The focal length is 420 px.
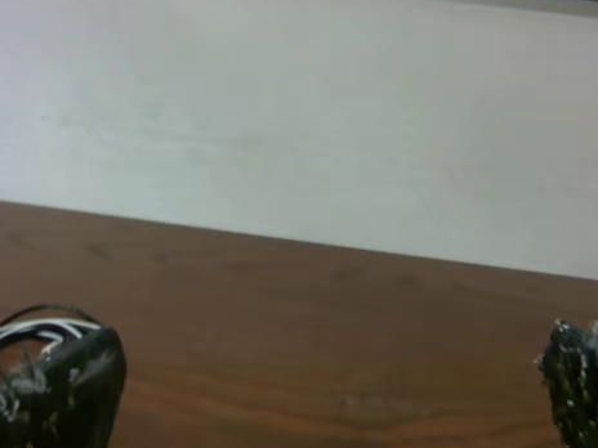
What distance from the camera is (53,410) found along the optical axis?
0.243 ft

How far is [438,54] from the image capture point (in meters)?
0.529

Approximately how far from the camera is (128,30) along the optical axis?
571 millimetres

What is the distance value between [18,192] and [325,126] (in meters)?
0.498

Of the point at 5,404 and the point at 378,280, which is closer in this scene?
the point at 5,404

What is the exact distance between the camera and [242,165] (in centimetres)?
62.1

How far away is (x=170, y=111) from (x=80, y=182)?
19.2cm

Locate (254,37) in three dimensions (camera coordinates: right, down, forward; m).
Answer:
(-0.058, -0.245, 0.552)

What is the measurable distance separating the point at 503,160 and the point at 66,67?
0.626 metres

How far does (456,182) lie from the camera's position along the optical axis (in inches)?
23.16

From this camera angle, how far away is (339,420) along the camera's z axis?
0.346m

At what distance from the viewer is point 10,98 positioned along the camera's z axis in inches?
24.79

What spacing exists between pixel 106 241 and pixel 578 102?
2.198 feet

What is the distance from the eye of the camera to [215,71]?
57.5 cm

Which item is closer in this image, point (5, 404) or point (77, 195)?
point (5, 404)

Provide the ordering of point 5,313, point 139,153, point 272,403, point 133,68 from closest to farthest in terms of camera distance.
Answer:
point 272,403
point 5,313
point 133,68
point 139,153

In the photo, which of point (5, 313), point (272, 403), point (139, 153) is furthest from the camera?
point (139, 153)

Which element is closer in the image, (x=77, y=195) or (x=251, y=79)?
(x=251, y=79)

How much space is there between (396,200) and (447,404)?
0.313 meters

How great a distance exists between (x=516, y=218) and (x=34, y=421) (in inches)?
25.25

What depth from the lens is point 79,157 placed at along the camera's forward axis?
2.134ft

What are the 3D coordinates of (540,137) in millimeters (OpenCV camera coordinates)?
(331, -119, 549)

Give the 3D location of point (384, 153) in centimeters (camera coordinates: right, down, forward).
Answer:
(12.2, -10.0, 58.7)
